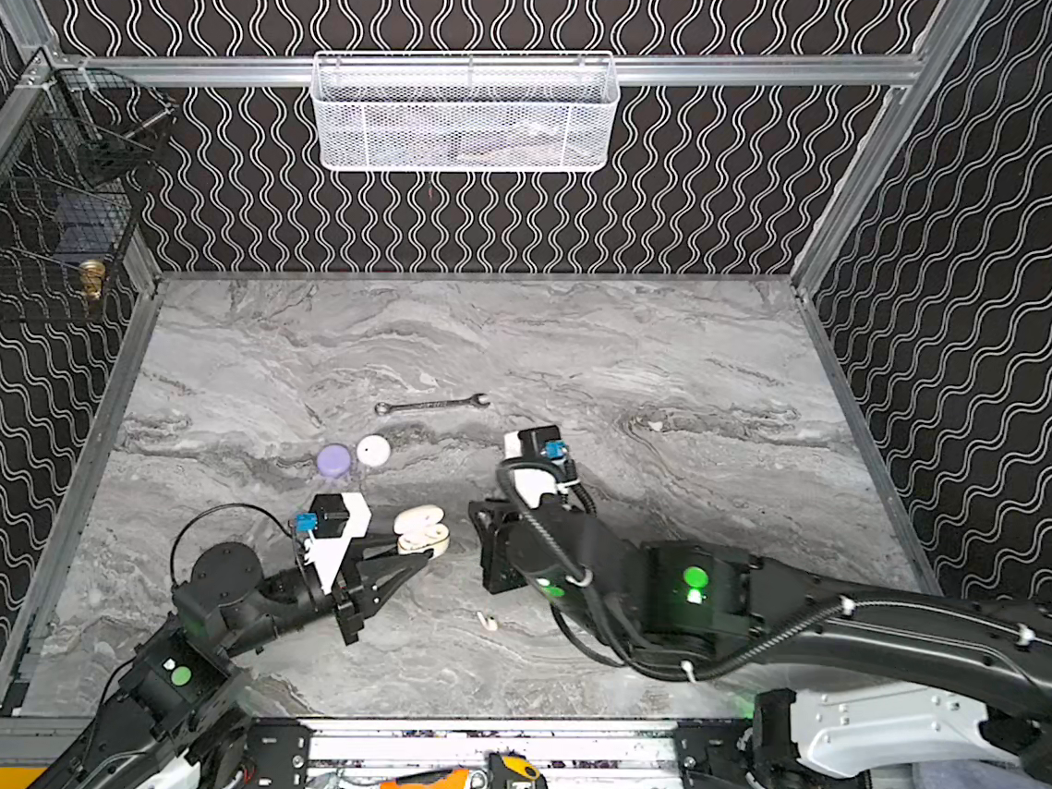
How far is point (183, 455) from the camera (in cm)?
101.0
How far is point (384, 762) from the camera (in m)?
0.77
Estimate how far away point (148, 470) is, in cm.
99.6
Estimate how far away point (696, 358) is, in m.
1.12
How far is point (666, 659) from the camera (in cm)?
48.0
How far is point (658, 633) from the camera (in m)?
0.48
